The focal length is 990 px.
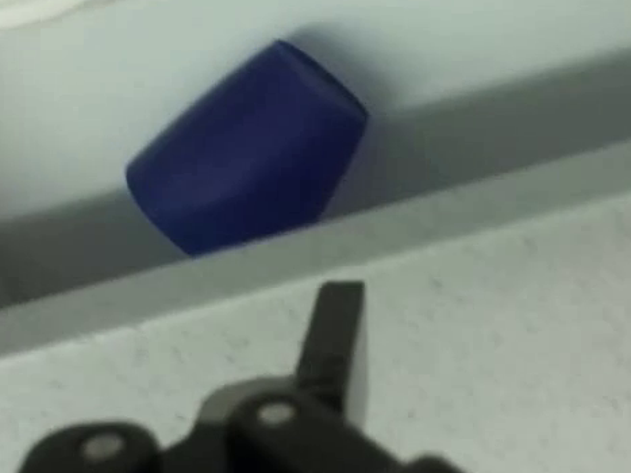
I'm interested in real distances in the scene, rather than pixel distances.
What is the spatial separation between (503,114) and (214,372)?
19.5 centimetres

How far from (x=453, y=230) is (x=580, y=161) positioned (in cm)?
4.5

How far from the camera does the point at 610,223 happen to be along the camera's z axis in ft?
0.898

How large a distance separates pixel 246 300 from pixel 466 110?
0.597ft

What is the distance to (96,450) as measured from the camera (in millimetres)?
111

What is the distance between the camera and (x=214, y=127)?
0.398m

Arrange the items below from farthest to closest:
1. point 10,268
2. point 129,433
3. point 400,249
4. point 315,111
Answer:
point 10,268 → point 315,111 → point 400,249 → point 129,433

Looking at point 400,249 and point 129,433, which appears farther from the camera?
point 400,249

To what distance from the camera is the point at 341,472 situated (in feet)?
0.342

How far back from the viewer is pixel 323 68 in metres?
0.419

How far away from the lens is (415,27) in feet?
1.367

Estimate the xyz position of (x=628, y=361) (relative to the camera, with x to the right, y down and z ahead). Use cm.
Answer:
(9.7, 3.9, 29.8)

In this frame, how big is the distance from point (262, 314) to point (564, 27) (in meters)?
0.201

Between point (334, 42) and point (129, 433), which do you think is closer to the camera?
point (129, 433)

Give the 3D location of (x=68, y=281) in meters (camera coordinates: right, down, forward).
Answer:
(-0.117, 0.021, 0.494)

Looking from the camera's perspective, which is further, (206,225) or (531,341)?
(206,225)

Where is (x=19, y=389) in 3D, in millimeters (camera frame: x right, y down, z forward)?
(-88, 46, 314)

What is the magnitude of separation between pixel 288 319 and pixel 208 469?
18.0 cm

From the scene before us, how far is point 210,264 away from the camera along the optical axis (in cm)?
31.5

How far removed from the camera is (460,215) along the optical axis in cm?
29.2

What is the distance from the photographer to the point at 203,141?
1.308 ft

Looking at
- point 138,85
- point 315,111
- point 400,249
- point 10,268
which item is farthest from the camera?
point 10,268

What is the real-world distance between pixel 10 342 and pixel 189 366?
2.15 inches
